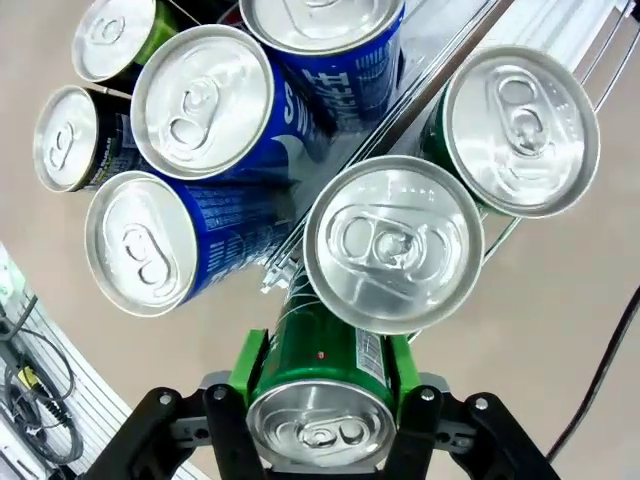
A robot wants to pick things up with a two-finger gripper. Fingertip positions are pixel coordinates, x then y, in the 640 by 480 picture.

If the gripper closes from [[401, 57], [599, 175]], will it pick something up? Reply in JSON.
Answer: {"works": true}

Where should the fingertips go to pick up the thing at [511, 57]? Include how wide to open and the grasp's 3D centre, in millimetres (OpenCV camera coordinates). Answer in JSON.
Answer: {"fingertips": [[381, 120], [499, 258]], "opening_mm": 67, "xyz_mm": [45, -21, 123]}

